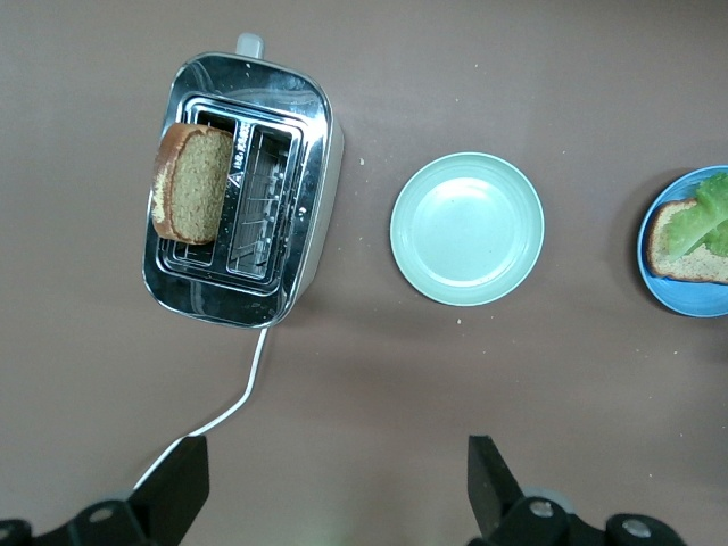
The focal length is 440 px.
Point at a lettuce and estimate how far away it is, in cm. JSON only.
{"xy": [698, 224], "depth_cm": 56.2}
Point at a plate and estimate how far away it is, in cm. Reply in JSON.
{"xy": [466, 233], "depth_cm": 58.7}
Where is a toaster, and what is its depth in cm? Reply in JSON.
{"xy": [243, 279], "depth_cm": 42.0}
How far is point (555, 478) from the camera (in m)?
0.66
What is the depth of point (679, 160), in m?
0.58
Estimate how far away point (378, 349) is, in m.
0.62
